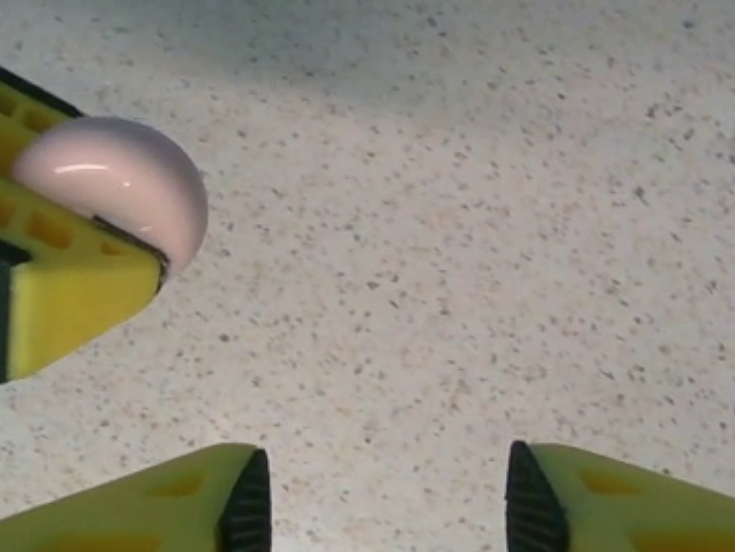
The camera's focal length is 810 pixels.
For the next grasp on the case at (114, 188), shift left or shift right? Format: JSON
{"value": "left"}

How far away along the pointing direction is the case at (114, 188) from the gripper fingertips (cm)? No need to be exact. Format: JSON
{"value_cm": 10}

